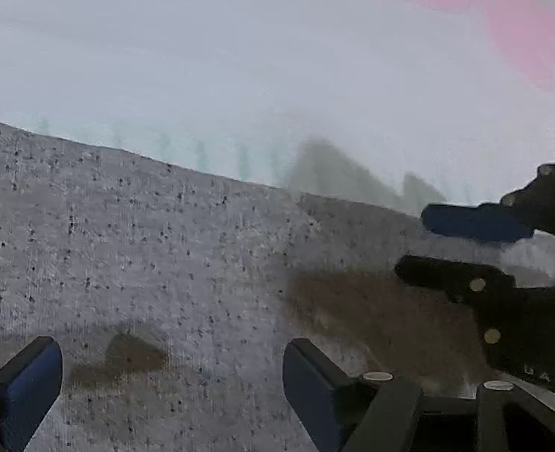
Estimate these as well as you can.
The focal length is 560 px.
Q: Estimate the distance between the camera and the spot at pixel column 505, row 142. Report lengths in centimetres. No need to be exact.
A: 37 cm.
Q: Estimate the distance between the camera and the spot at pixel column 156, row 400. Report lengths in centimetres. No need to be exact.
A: 19 cm.
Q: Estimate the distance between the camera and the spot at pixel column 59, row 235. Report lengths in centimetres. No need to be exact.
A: 19 cm.
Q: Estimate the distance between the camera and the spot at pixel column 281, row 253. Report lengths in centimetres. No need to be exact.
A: 24 cm.
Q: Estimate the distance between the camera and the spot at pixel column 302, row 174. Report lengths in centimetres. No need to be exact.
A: 28 cm.
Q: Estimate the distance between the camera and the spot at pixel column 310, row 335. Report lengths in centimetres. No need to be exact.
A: 23 cm.
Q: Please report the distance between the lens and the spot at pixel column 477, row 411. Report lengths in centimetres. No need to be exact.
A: 9 cm.
